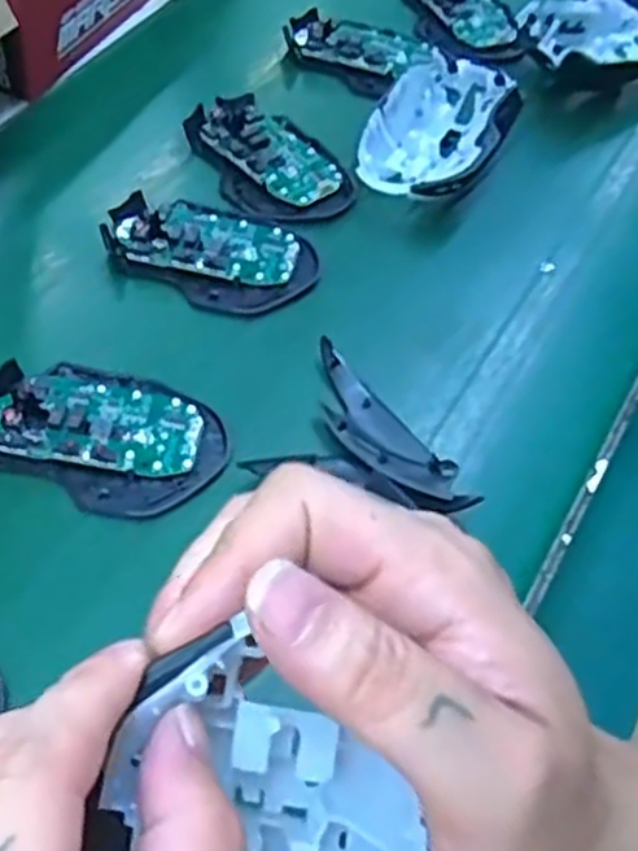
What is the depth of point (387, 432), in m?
0.404
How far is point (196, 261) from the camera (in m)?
0.479
